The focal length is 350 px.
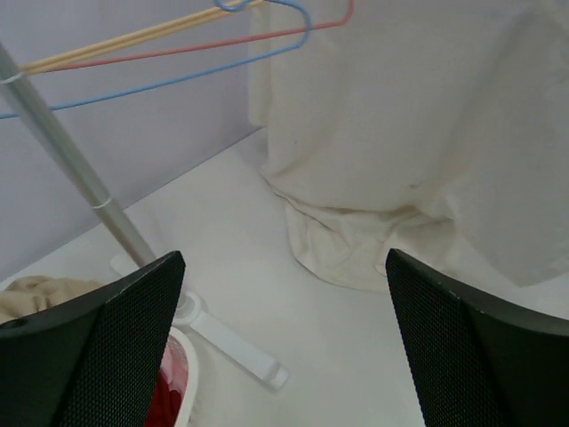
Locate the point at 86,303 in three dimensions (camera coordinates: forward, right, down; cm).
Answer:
(9.0, -5.2, 2.3)

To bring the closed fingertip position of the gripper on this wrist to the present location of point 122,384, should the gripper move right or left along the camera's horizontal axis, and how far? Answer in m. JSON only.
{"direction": "left", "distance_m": 0.044}

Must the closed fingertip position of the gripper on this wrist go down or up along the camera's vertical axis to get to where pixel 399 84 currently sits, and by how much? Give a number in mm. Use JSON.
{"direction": "up", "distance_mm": 194}

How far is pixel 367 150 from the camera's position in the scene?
55.0 centimetres

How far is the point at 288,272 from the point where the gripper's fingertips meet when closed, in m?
0.40

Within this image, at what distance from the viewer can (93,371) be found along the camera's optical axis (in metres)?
0.08

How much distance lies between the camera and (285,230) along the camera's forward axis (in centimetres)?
59.8

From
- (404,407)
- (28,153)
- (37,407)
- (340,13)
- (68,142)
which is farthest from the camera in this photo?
(28,153)

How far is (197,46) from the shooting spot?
2.134 ft

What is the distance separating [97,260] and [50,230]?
121 millimetres

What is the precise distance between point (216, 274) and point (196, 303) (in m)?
0.07

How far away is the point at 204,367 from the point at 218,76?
0.55 m

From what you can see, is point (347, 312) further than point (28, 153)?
No

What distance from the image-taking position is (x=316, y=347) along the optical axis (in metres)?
0.46

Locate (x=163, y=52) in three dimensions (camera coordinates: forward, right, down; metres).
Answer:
(0.601, -0.217, -0.284)

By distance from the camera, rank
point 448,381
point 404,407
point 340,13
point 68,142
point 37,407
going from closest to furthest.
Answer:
point 37,407 < point 448,381 < point 68,142 < point 404,407 < point 340,13

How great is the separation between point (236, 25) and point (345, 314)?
1.884 feet

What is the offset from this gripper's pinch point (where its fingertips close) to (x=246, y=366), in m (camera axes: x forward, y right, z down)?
(0.298, -0.051, 0.176)

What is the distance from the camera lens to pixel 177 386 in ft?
1.37

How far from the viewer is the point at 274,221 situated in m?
0.62

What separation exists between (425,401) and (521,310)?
0.05 meters

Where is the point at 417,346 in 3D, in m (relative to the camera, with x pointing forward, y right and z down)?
(0.115, 0.043, 0.044)

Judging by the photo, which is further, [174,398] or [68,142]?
[174,398]

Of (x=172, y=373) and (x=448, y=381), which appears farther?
(x=172, y=373)

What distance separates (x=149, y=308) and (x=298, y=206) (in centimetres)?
51.9

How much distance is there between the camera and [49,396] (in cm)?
6.7

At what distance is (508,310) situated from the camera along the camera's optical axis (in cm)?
8.3
